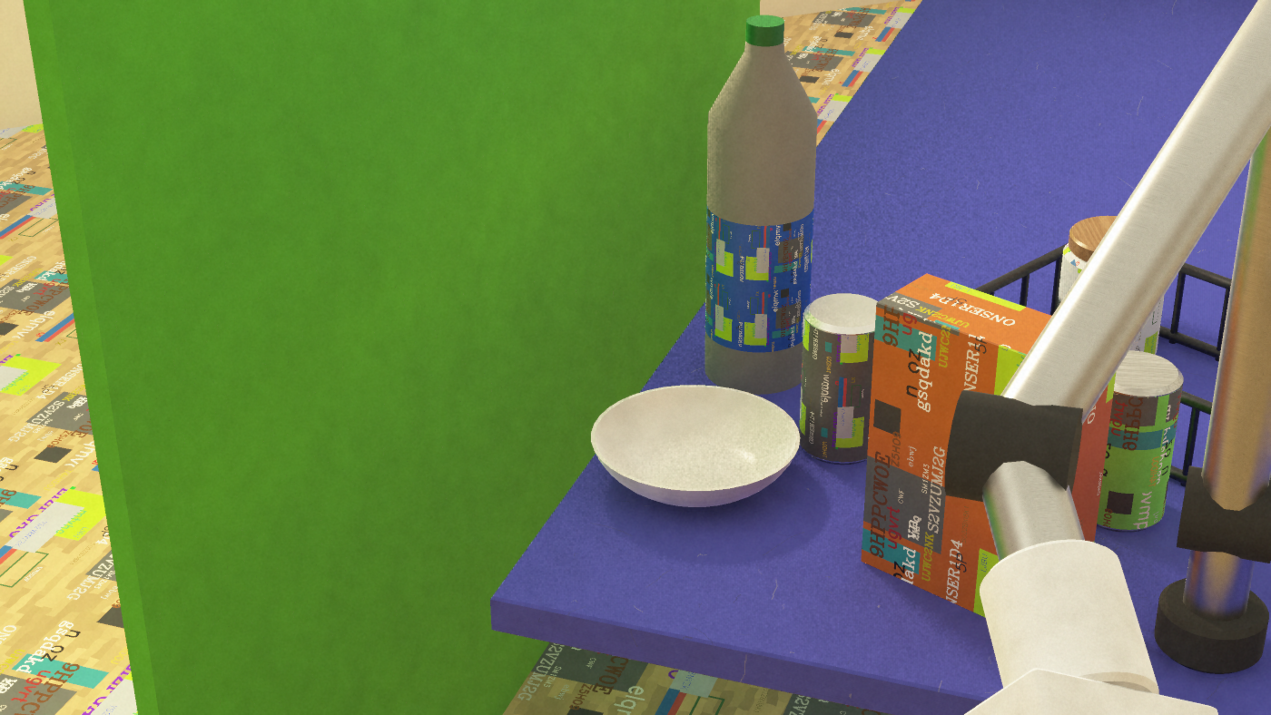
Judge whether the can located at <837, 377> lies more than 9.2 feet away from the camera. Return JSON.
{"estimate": false}
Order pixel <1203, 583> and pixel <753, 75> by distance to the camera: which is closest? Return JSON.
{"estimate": "pixel <1203, 583>"}
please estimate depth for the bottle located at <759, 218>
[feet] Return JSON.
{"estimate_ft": 5.0}
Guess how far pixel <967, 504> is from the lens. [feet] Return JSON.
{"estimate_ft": 4.3}
